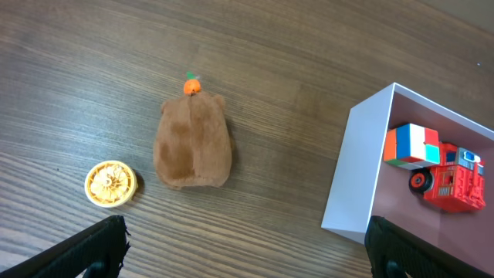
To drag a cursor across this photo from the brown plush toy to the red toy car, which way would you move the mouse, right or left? right
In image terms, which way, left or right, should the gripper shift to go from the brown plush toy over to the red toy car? right
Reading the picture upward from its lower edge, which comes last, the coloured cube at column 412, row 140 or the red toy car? the coloured cube
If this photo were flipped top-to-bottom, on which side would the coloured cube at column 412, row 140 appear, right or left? right
